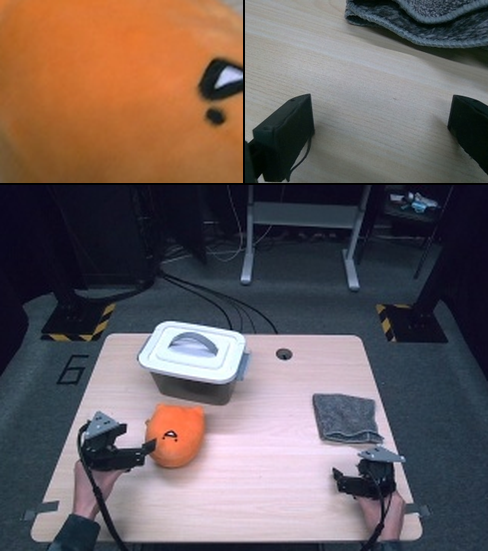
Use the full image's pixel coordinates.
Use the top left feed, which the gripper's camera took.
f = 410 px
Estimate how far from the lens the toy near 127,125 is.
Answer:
126 mm
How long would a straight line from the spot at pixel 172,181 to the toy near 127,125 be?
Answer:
21 mm
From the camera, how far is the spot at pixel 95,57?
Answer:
134 mm
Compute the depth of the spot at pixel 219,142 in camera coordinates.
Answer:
114 mm
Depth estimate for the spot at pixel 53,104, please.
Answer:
132 mm
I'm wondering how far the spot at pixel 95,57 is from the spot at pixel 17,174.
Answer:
49 mm
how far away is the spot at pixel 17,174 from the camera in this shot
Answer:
139 mm
